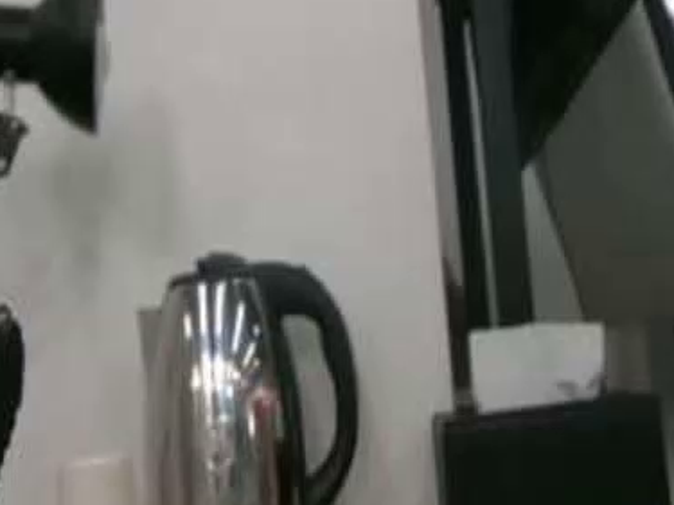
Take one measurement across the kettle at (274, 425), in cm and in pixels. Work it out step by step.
Actual span ≈ 20.2 cm
Opposite edges: (146, 425), (356, 425)
Span in the image = 356 − 146 = 210 px
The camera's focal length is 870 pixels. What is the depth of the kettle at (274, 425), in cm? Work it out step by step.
Distance = focal length × actual span ÷ span in the image = 870 × 20.2 ÷ 210 = 83.7 cm
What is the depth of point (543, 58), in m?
1.070
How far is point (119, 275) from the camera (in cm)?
95.2
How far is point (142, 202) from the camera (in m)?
0.955
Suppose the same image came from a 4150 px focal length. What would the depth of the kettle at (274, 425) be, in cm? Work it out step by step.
Distance = focal length × actual span ÷ span in the image = 4150 × 20.2 ÷ 210 = 399.2 cm
